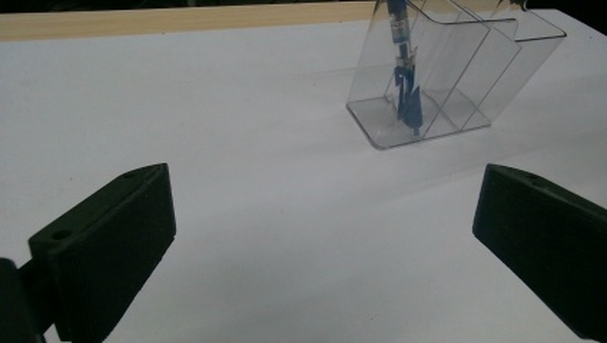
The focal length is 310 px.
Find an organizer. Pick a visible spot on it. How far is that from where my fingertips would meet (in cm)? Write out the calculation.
Where the fingertips would meet: pixel (331, 177), depth ~ 11.2 cm
Organizer: pixel (454, 53), depth ~ 18.6 cm
Ahead = object depth - fingertip depth = 18.6 - 11.2 = 7.4 cm
Right of the fingertips ~ 8.1 cm
Down from the fingertips ~ -7.3 cm
Total distance = sqrt(ahead**2 + right**2 + down**2) = sqrt(7.4**2 + 8.1**2 + (-7.3)**2) = 13.2 cm
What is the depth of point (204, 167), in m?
0.211
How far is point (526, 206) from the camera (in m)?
0.077
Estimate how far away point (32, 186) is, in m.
0.186
